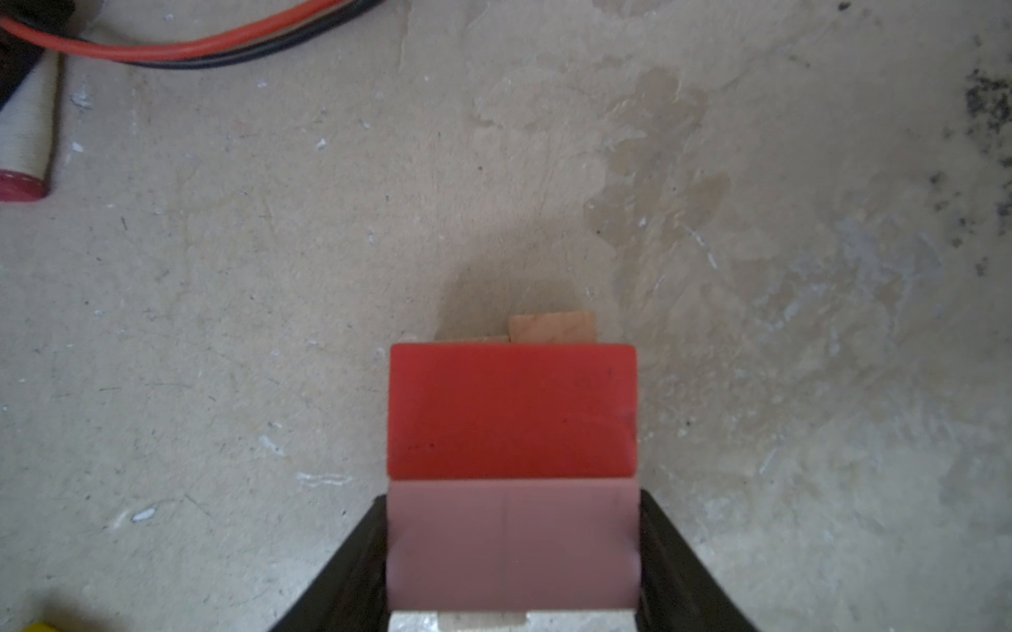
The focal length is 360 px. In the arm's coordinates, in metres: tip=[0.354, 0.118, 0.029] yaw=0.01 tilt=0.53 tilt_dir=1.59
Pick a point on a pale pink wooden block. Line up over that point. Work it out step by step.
Pale pink wooden block: at (493, 545)
Where the gripper would land: (501, 517)
Error right in the picture ≈ -0.001 m
Error up in the picture ≈ 0.001 m
Picture right, in the arm's axes = (cos(yaw), sin(yaw)) = (cos(0.01), sin(0.01)) = (1.000, 0.010)
Picture up, in the arm's axes = (-sin(yaw), cos(yaw)) = (-0.010, 1.000)
Move = error right × picture right + error up × picture up = -0.001 × (1.000, 0.010) + 0.001 × (-0.010, 1.000) = (-0.001, 0.001) m
Target = tip + move = (0.354, 0.118) + (-0.001, 0.001) = (0.353, 0.119) m
Length of the move = √((-0.001)² + 0.001²) = 0.001 m
Lined up to begin with (within 0.02 m)? 0.001 < 0.02, so yes
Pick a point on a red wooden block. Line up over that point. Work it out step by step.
Red wooden block: at (497, 411)
Where the gripper would land: (501, 517)
Error right in the picture ≈ -0.001 m
Error up in the picture ≈ 0.028 m
Picture right, in the arm's axes = (cos(yaw), sin(yaw)) = (cos(0.01), sin(0.01)) = (1.000, 0.010)
Picture up, in the arm's axes = (-sin(yaw), cos(yaw)) = (-0.010, 1.000)
Move = error right × picture right + error up × picture up = -0.001 × (1.000, 0.010) + 0.028 × (-0.010, 1.000) = (-0.001, 0.028) m
Target = tip + move = (0.354, 0.118) + (-0.001, 0.028) = (0.353, 0.146) m
Length of the move = √((-0.001)² + 0.028²) = 0.028 m
Lined up to begin with (within 0.02 m)? 0.028 ≥ 0.02, so no
